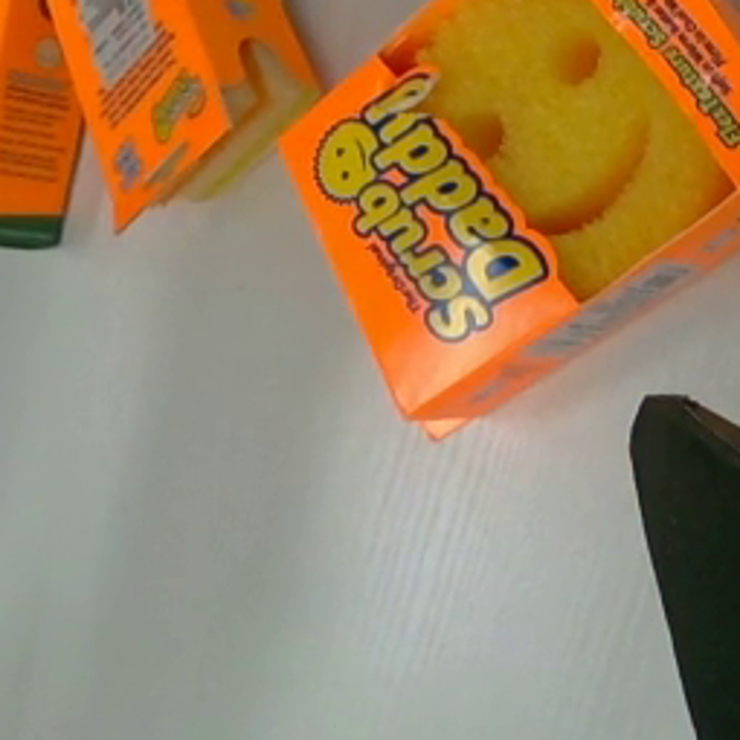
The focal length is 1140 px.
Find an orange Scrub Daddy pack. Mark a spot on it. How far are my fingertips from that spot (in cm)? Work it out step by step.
Where the fingertips would meet: at (296, 417), depth ≈ 14.9 cm
Orange Scrub Daddy pack: at (573, 134), depth ≈ 30.9 cm
Forward = object depth - fingertip depth = 30.9 - 14.9 = 16.0 cm
Right of the fingertips ≈ 7.1 cm
Down from the fingertips ≈ -5.5 cm
Straight-line distance = sqrt(forward^2 + right^2 + down^2) = sqrt(16.0^2 + 7.1^2 + (-5.5)^2) = 18.3 cm
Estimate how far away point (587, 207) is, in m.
0.30
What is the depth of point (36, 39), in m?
0.46
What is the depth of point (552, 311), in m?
0.30
